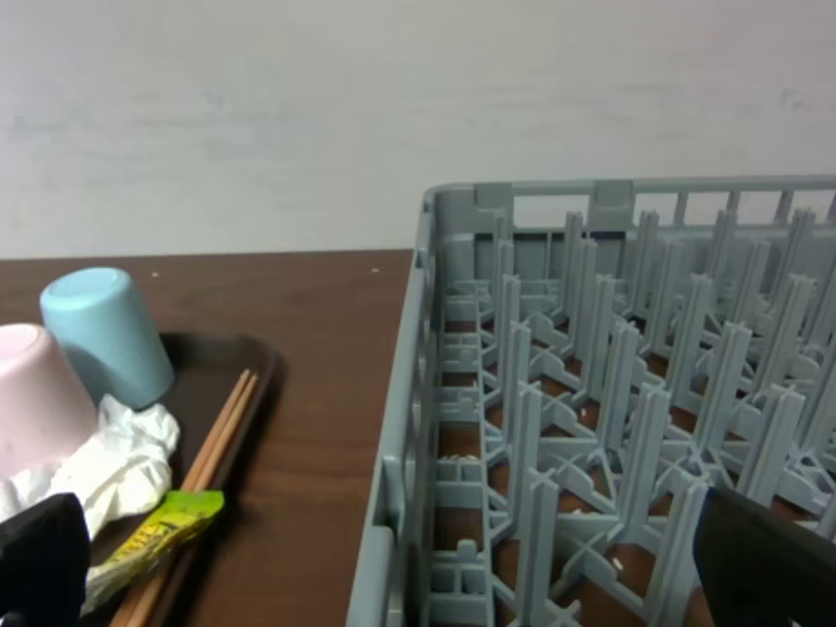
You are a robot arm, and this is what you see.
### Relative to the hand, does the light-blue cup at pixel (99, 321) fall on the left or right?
Left

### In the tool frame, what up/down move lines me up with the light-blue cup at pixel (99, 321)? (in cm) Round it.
8 cm down

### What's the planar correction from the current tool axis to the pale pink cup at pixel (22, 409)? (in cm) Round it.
20 cm left; 10 cm down

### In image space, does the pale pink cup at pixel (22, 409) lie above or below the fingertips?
Above

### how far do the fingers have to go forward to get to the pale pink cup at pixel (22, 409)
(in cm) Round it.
Approximately 19 cm

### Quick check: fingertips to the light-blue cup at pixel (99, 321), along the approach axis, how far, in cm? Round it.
Approximately 26 cm

